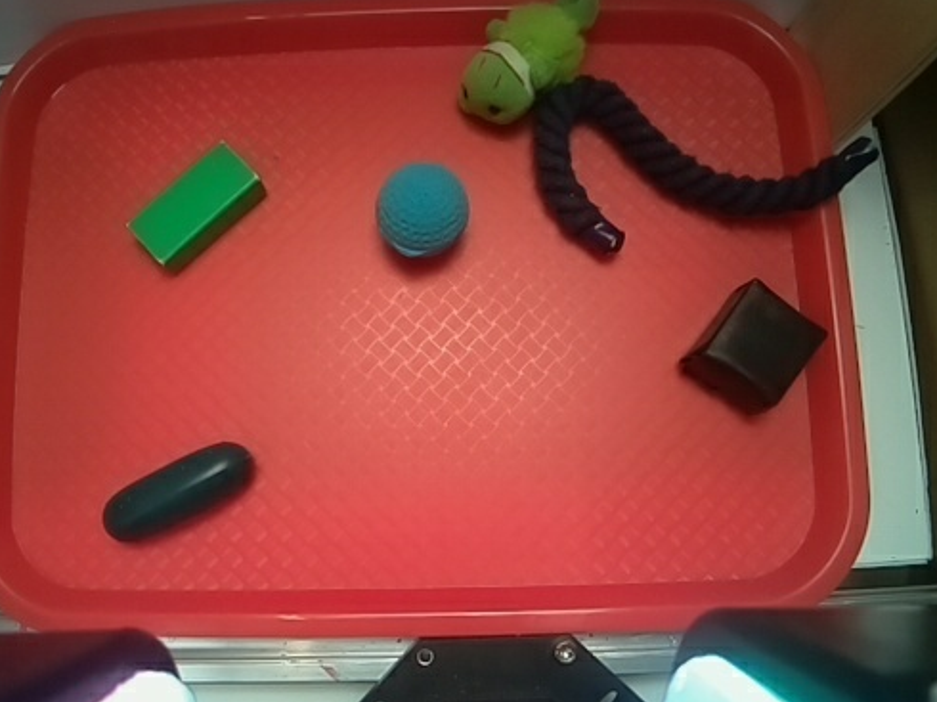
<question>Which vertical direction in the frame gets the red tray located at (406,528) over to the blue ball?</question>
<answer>up</answer>
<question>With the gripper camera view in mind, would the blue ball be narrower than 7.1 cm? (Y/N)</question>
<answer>Y</answer>
